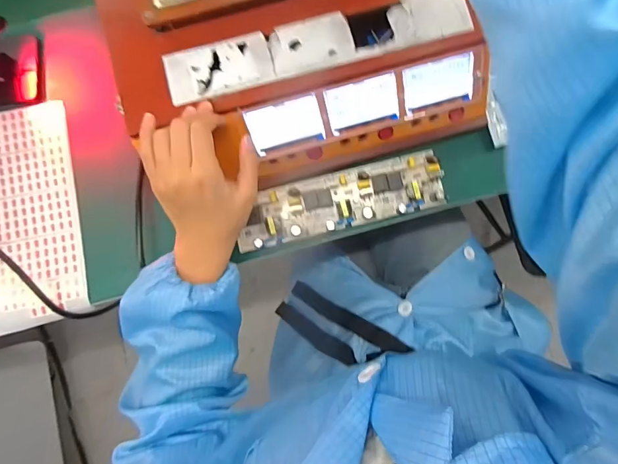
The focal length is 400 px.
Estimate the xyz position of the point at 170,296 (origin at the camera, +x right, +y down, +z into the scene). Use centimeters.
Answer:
(-12.1, 5.5, 37.1)

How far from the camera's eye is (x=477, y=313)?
1.761 feet

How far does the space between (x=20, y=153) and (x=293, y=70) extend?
345 millimetres

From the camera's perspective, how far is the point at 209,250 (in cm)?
38.3

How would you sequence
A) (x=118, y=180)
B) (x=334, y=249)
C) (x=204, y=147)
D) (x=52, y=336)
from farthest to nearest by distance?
(x=52, y=336)
(x=334, y=249)
(x=118, y=180)
(x=204, y=147)

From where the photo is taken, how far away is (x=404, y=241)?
1.905ft

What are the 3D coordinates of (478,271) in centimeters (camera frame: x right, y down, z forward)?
(25.0, 5.6, 57.0)

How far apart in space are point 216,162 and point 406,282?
13.74 inches

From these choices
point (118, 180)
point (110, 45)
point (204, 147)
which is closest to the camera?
point (204, 147)

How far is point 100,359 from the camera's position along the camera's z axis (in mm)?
1276

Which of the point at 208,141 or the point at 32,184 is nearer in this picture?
the point at 208,141

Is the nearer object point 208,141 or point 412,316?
point 208,141

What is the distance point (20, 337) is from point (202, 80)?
1.124 m

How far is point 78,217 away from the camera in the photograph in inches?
18.91

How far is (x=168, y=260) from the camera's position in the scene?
0.411 m

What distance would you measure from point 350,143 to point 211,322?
229mm

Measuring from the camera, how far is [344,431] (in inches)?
10.20

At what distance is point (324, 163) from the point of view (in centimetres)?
43.6

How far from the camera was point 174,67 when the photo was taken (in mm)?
379

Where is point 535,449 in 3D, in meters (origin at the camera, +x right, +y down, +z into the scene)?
(0.109, 0.103, 0.190)

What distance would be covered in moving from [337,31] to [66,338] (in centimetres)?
125.1
